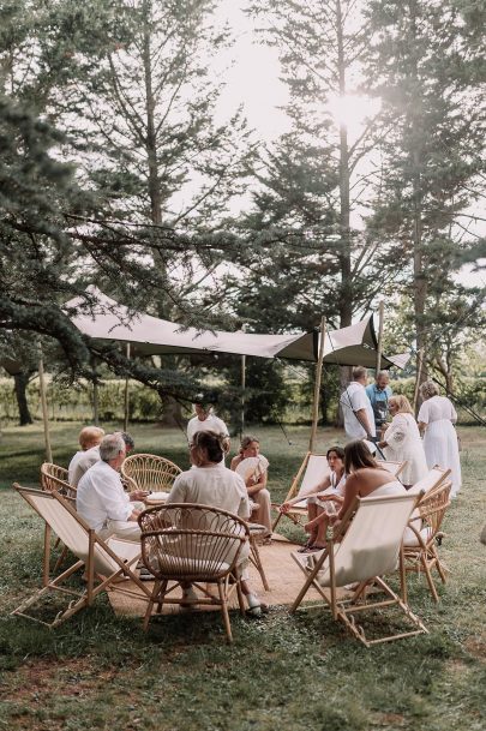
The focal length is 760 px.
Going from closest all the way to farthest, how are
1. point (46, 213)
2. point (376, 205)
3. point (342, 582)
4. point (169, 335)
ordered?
point (46, 213) → point (342, 582) → point (169, 335) → point (376, 205)

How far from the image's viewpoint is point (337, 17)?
67.9 ft

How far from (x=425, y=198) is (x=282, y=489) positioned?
11.5 m

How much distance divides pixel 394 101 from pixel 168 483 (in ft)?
45.5

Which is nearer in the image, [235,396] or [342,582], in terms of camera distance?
[235,396]

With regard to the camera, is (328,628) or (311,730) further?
(328,628)

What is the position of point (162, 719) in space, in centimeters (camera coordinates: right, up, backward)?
(-34, -151, -325)

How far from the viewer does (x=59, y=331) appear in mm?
3400

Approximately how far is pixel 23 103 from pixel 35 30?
370 inches

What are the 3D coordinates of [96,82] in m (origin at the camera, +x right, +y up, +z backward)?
(-2.78, 5.38, -14.41)

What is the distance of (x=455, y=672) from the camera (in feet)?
12.3

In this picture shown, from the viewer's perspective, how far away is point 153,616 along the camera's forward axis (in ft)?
14.9

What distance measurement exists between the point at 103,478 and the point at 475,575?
9.21 feet

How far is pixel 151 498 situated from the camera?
5832mm

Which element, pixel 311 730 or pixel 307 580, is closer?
pixel 311 730

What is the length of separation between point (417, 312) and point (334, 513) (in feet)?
45.1

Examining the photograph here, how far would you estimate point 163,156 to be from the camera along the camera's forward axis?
772 inches

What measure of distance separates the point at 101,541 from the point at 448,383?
53.4ft

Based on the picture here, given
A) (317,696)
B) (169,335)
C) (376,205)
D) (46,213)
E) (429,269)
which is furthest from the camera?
(376,205)

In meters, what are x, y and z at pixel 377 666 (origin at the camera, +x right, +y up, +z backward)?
(0.67, -1.51, -3.80)

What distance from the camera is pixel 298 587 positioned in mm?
5320

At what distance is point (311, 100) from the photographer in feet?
69.6

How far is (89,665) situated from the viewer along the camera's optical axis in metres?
3.87
